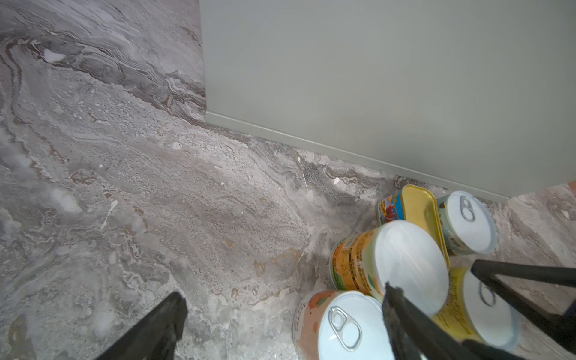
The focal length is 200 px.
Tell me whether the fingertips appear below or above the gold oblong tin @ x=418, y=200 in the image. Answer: Below.
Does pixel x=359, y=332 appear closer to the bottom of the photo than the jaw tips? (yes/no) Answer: Yes.
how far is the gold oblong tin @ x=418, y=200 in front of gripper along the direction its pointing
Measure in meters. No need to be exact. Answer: 0.16 m.
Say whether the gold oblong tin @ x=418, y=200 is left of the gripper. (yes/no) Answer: No.
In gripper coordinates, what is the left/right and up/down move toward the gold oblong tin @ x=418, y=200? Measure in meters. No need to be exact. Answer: Right 0.18 m, down 0.04 m.
